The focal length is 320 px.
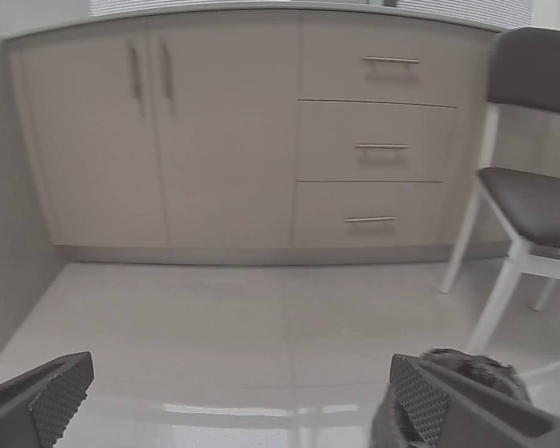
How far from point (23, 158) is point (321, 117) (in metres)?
0.854

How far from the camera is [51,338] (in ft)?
2.355

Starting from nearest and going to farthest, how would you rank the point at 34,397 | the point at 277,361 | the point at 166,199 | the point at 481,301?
the point at 34,397 < the point at 277,361 < the point at 166,199 < the point at 481,301

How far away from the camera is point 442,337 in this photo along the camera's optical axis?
0.835 m

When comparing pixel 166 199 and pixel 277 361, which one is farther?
pixel 166 199

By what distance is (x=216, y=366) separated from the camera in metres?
0.731

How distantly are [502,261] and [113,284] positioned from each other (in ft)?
4.700

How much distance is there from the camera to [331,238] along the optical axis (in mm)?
989

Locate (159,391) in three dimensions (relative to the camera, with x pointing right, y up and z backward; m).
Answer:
(-0.262, -0.384, -0.650)

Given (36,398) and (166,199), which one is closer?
(36,398)

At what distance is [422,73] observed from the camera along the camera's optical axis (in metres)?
0.760

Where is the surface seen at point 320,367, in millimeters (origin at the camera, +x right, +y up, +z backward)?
(103, -346, -749)

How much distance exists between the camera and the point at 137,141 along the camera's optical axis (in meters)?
0.784

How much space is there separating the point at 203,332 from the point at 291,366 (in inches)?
9.75

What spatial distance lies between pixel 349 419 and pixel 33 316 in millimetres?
901

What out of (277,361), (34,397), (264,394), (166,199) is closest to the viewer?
(34,397)

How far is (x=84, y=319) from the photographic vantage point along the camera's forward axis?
2.630 ft

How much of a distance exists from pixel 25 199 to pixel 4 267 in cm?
21.7

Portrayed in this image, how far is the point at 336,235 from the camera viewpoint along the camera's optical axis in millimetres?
986

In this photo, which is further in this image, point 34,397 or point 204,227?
point 204,227

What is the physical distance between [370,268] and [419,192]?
1.036ft

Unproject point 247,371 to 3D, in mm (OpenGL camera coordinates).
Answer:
(-70, -352, -729)

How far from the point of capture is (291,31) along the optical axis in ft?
2.257
